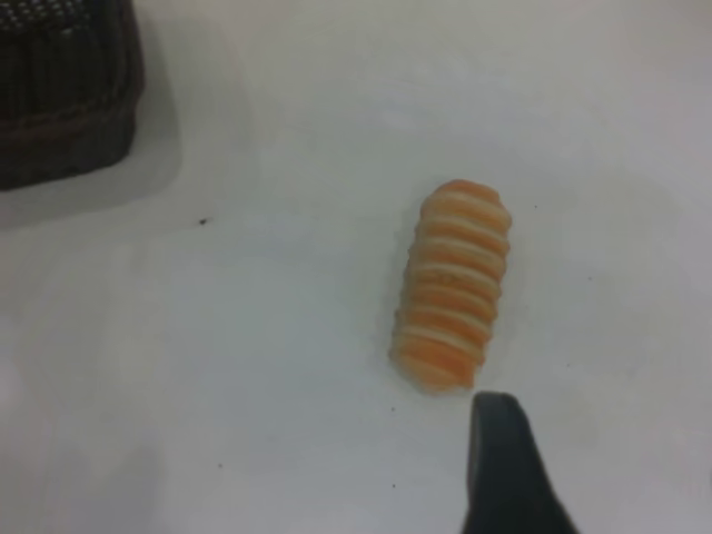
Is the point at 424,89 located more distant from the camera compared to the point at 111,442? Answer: yes
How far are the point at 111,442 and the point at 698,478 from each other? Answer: roughly 35.7 centimeters
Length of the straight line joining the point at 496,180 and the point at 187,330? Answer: roughly 24.7 centimeters
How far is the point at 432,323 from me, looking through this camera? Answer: roughly 41.2 centimeters
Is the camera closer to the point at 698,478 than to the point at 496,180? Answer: yes
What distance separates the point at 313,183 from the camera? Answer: roughly 49.9 centimeters
